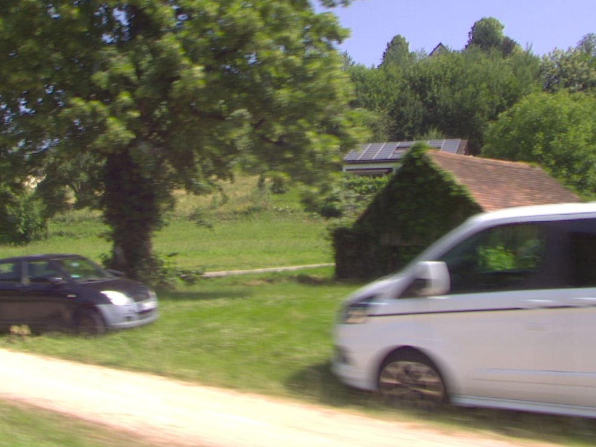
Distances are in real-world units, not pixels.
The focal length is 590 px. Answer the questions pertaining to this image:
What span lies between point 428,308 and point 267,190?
2544 inches

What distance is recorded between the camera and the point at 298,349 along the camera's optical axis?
333 inches

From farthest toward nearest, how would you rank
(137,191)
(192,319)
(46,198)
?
1. (137,191)
2. (46,198)
3. (192,319)

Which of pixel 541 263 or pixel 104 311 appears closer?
pixel 541 263

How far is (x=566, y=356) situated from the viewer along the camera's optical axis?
5.31 metres

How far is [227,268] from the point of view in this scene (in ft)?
97.5

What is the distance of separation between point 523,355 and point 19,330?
7.60 metres

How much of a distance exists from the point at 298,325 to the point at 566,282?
16.5ft

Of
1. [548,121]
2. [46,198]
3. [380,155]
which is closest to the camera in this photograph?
[46,198]

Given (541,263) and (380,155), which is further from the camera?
(380,155)

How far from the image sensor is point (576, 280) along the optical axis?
5.33 metres

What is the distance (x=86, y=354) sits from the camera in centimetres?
805

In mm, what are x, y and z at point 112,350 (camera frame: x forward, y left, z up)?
(8464, 2788, -1830)

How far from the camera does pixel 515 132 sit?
185 feet

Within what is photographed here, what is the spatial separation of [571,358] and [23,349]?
748 centimetres

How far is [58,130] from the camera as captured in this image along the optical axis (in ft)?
44.7

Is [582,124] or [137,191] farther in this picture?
[582,124]

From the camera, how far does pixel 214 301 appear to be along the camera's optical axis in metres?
13.0

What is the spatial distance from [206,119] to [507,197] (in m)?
10.7

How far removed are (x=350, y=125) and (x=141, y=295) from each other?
6.47 meters

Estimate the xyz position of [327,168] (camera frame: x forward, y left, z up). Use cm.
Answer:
(1419, -64, 124)

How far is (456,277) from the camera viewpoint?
5.96m

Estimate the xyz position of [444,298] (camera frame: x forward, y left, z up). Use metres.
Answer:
(5.78, -1.34, -0.68)
